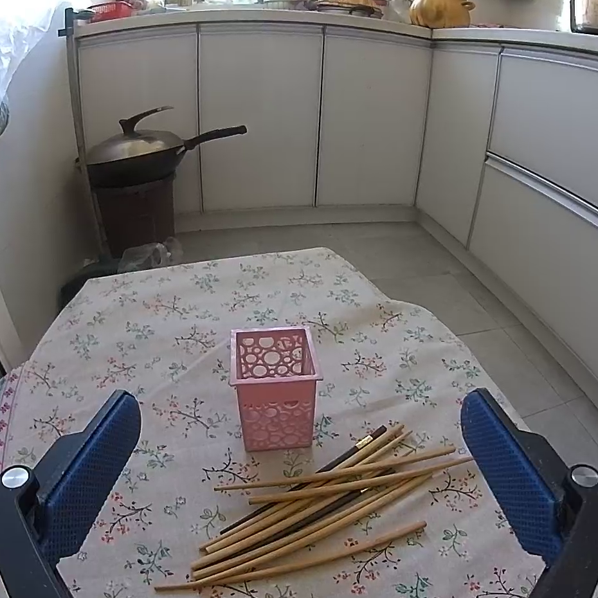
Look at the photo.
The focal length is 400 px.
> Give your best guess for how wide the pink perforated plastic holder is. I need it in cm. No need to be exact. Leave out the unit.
7
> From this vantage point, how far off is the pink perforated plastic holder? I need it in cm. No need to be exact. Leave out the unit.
32
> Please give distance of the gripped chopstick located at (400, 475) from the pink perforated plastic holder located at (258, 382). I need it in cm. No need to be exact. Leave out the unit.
16
